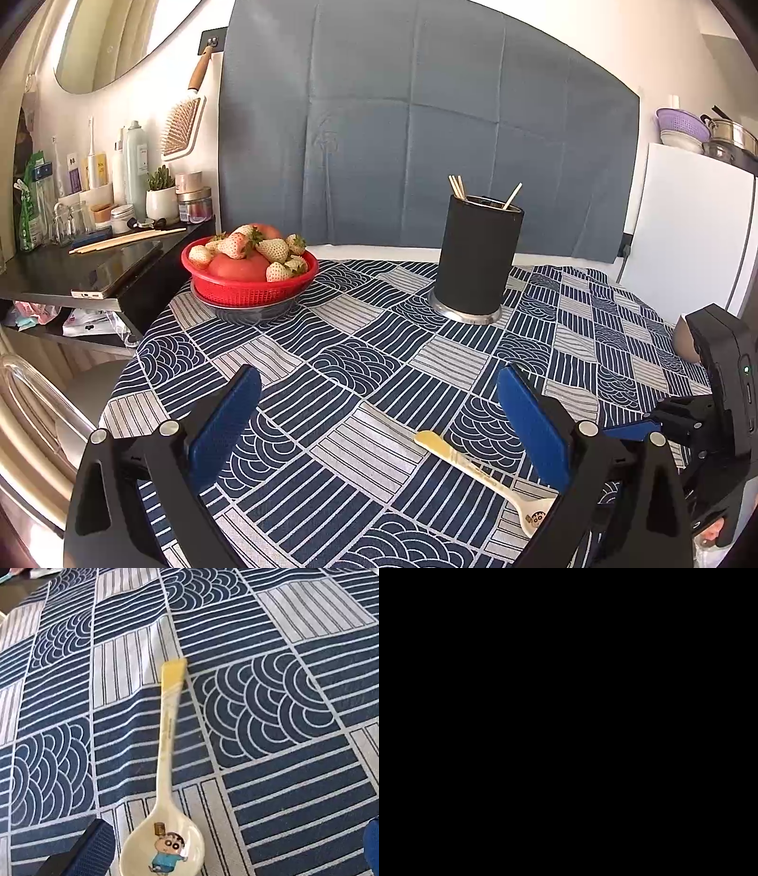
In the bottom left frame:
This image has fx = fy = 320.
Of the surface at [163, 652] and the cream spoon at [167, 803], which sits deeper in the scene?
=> the surface at [163, 652]
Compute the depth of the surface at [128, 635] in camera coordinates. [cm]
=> 26.2 centimetres
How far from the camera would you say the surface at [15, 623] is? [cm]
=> 34.8 centimetres
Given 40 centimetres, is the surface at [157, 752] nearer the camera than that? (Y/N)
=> Y
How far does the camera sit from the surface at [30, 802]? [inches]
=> 7.5 inches
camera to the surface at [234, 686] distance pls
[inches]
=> 7.9 inches
